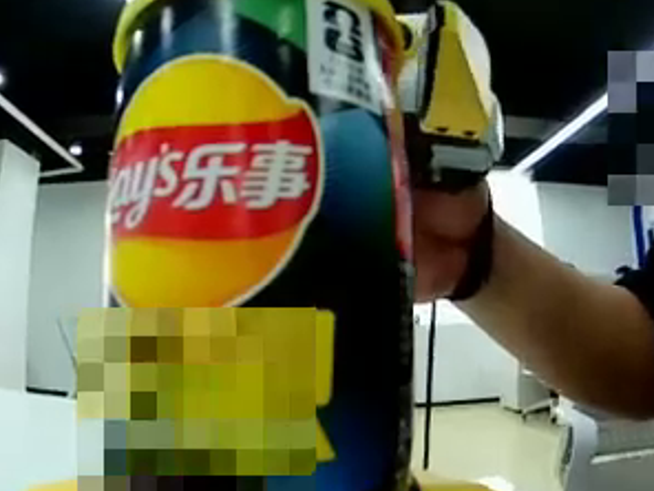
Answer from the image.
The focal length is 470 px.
Depth reading at the spot at (270, 140) in meters? Digits only.

0.069

Who's closer to the camera, the spot at (54, 235) or the spot at (275, 23)?

spot at (275, 23)

If I drew a straight line from the spot at (270, 140) to the spot at (54, 235), how long would it be in meters? Digits only.

5.241

the depth at the spot at (347, 215) in meters? Digits only.

0.073

Is the separation between the spot at (43, 124) and the camera under 2 m?

no

distance camera the spot at (401, 255)
[meters] Digits only.

0.080

How far off is the spot at (115, 332) from whoever took this picture in meters? Digits only.

0.064

